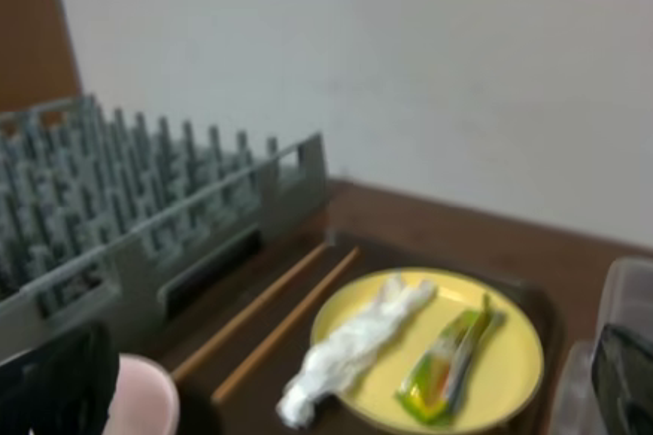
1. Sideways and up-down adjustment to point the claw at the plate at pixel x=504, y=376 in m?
0.120 to the right, 0.220 down
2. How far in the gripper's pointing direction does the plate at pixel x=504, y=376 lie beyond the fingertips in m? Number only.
0.210
